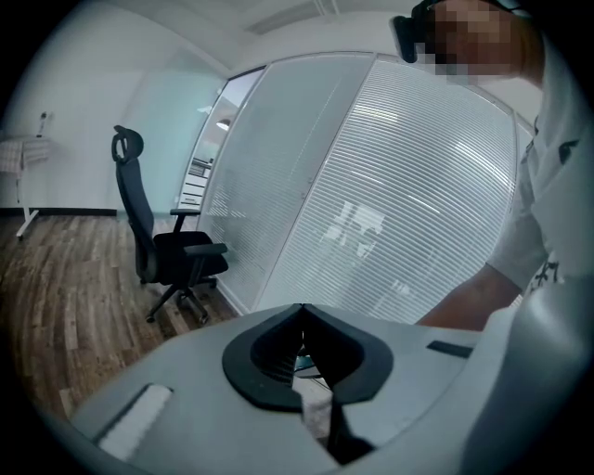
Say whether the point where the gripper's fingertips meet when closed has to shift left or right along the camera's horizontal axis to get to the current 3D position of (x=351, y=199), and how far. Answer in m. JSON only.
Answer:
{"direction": "right", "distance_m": 0.276}

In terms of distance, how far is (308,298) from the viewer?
0.816m

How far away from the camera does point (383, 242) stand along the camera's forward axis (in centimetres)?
63.1

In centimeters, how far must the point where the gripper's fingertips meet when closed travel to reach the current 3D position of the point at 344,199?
69.8

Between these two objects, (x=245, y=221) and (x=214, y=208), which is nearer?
(x=245, y=221)

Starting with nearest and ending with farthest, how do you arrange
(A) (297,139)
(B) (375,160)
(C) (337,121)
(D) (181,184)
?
(B) (375,160), (C) (337,121), (A) (297,139), (D) (181,184)

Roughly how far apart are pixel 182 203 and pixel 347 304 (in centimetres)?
298.4

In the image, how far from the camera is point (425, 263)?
532 mm

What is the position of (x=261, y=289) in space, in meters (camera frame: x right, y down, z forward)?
(-0.268, 0.410, 0.994)

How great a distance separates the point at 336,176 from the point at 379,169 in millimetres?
231

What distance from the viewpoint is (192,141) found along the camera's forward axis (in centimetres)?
164.1

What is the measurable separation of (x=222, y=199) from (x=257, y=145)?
0.592 m

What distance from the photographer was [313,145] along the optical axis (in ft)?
2.617

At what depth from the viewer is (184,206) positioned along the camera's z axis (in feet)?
7.257

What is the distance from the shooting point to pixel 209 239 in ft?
3.845

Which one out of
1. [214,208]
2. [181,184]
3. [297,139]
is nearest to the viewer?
[297,139]

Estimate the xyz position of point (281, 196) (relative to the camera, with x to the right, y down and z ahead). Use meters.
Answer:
(-0.103, -0.257, 0.906)

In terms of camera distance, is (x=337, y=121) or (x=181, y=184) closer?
(x=337, y=121)

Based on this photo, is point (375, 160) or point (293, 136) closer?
point (375, 160)

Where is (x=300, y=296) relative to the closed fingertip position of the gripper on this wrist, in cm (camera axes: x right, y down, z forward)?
(1.1, 33.3, 73.3)

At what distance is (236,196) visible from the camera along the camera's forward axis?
112.0 centimetres

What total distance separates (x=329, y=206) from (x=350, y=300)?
530 mm

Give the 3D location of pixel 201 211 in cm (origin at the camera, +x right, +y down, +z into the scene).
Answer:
(-107.7, -27.3, 140.4)

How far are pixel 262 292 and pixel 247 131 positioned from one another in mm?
1399

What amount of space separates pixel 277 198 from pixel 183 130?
2058 millimetres

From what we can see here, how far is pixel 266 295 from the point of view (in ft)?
3.175

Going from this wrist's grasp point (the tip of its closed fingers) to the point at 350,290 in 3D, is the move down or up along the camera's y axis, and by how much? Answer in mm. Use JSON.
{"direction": "down", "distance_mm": 248}
